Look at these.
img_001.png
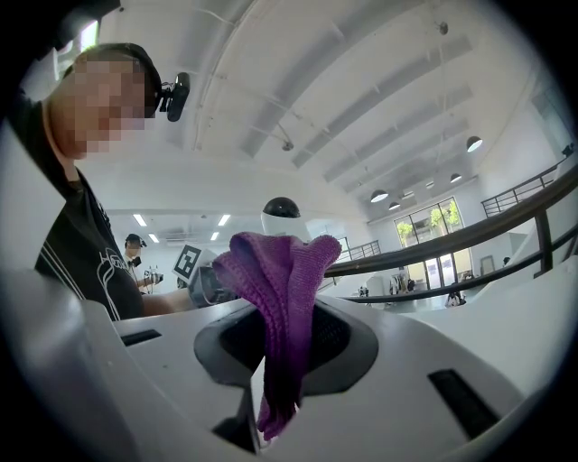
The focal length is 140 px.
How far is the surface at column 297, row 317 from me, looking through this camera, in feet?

It's about 0.3 ft away.

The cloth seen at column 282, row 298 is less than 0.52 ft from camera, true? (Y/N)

Y

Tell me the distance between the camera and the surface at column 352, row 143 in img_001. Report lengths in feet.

Estimated at 11.1 ft.

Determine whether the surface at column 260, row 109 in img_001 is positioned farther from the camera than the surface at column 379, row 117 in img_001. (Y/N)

N

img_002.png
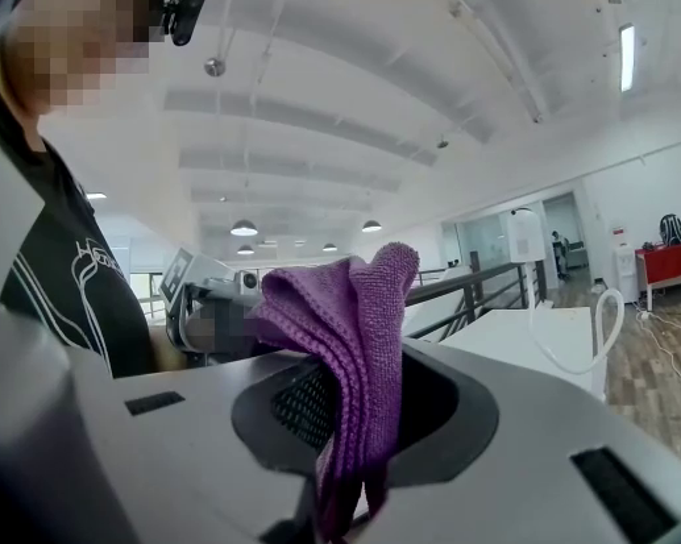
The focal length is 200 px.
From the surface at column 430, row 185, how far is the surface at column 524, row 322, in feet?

Approximately 16.5 ft.

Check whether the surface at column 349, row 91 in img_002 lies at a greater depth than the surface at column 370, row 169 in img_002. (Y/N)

N

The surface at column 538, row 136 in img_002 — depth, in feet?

Roughly 6.9 ft from the viewpoint.

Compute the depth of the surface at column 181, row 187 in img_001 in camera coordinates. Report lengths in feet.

It's 6.6 ft away.

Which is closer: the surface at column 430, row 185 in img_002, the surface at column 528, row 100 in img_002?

The surface at column 528, row 100 in img_002 is nearer.

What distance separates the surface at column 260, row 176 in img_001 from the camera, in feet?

The depth is 10.4 ft.

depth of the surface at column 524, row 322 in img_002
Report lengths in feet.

The camera is 2.6 ft from the surface at column 524, row 322 in img_002.

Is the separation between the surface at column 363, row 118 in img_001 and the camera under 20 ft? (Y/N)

Y

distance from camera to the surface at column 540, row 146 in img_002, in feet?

It's 7.1 ft away.

